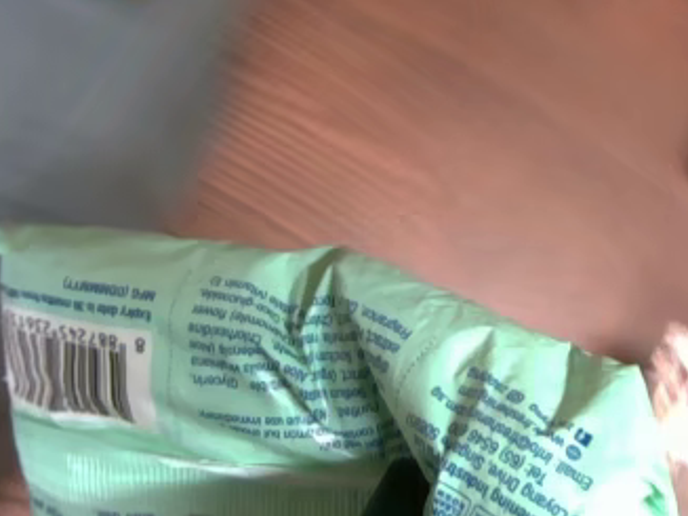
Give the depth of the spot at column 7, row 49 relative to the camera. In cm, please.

Approximately 42.4 cm.

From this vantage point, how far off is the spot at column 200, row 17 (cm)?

46.6 cm from the camera.

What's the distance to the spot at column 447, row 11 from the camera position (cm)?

The spot at column 447, row 11 sits about 48.6 cm away.

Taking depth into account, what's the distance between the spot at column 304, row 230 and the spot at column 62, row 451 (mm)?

About 343 mm, straight-line.

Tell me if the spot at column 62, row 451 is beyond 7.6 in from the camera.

No.

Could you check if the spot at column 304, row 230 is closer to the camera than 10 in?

No.

